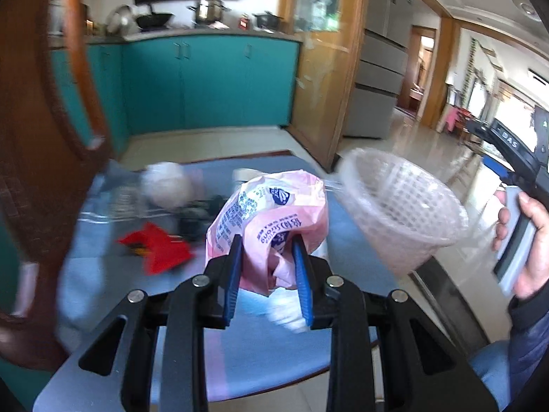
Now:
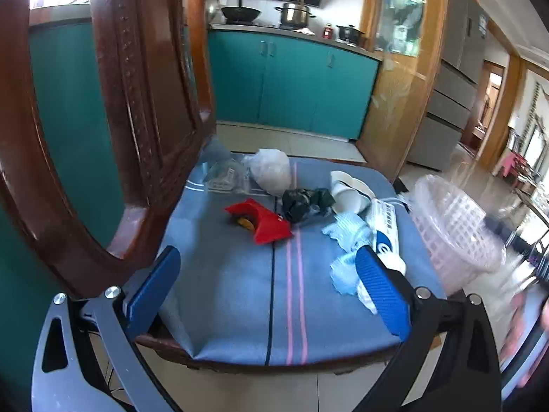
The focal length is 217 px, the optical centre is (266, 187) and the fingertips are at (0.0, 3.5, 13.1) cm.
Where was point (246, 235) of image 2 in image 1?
[145, 264]
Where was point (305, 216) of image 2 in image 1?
[200, 232]
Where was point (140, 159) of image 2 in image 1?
[20, 216]
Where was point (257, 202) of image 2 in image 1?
[155, 225]
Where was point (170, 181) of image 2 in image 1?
[58, 226]
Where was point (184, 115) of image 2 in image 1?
[67, 151]
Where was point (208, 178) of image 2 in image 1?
[110, 208]
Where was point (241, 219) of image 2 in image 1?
[136, 249]
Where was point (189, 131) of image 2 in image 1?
[76, 166]
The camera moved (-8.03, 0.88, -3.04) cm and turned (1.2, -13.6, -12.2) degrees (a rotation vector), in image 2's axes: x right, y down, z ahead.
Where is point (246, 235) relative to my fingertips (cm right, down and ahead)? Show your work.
Same point in image 1: (145, 264)
Lens distortion: too large to triangulate
Estimated depth: about 28.9 cm
Right of the camera: about -2.8 cm
Down from the camera: about 6.5 cm
From the fingertips = (right, down, depth) - fingertips = (-2.8, 6.5, 28.9) - (0.0, 3.5, 13.1) = (-2.8, 3.0, 15.8) cm
Would closing now pinch that exact spot? no
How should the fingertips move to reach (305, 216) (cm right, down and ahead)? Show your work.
Same point in image 1: (200, 232)
Lens distortion: small
Corrected for the turn = (200, 232) rotated by (-1.2, 13.6, 12.2) degrees = (245, 226)
Disparity in x = 245 - 305 = -60 px
Pixels from centre = 245 - 266 = -21 px
Depth = (focal length * move right - pixels from centre * move ahead) / disparity = (217 * (-8.03) - (-21) * (-3.04)) / (-60) = (-1742.51 - 63.84) / (-60) = -1806.35 / (-60) = 30.1 cm
Right of the camera = (x - centre x) * depth / focal length = (305 - 266) * 30.1 / 217 = 5.4 cm
Down from the camera = (y - centre y) * depth / focal length = (216 - 187) * 30.1 / 217 = 4.0 cm
From the fingertips = (right, down, depth) - fingertips = (5.4, 4.0, 30.1) - (0.0, 3.5, 13.1) = (5.4, 0.5, 17.0) cm
Would closing now pinch that exact spot? no
